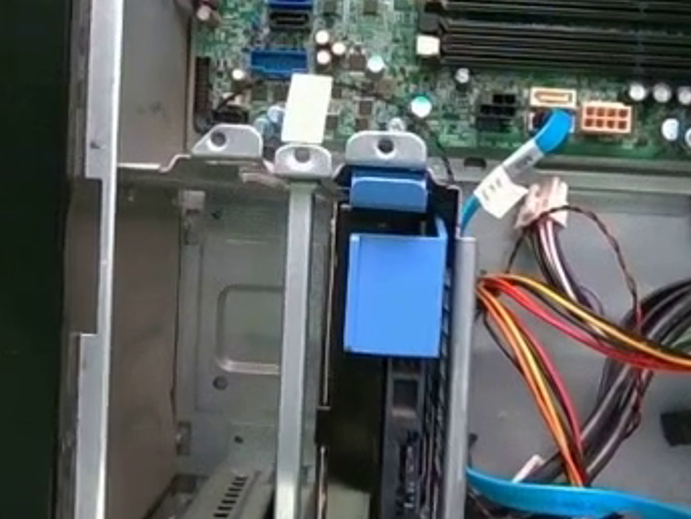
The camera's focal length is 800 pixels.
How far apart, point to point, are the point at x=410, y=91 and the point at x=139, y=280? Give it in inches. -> 5 inches
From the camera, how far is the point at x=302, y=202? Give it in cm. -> 18 centimeters
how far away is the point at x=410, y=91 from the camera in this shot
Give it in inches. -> 12 inches
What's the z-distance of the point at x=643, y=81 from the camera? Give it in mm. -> 304 millimeters
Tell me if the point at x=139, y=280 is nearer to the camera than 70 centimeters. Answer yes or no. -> yes
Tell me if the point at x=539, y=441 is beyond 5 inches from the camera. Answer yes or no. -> yes
